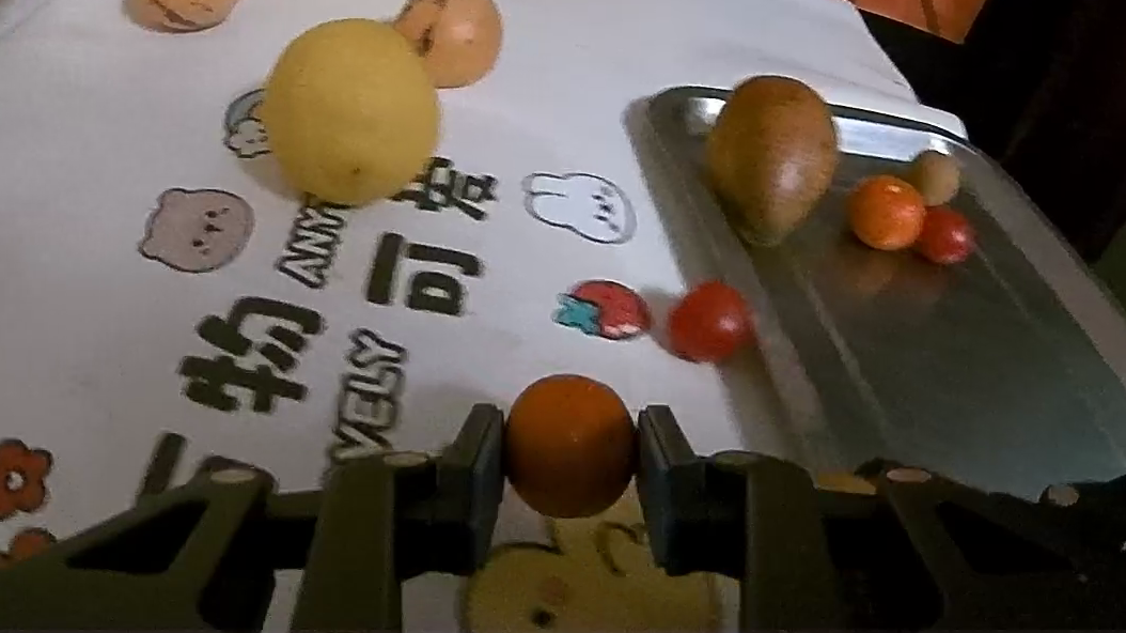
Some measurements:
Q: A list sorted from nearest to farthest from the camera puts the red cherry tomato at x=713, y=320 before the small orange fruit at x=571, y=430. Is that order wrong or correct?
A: Wrong.
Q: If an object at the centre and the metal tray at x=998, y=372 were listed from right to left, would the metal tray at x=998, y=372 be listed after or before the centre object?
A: Before.
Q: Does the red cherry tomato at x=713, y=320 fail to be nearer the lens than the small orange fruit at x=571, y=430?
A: Yes.
